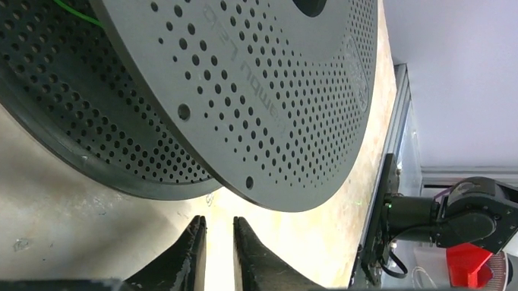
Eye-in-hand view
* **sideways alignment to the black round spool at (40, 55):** Left: 5.9 cm.
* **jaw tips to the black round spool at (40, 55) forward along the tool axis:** 2.0 cm.
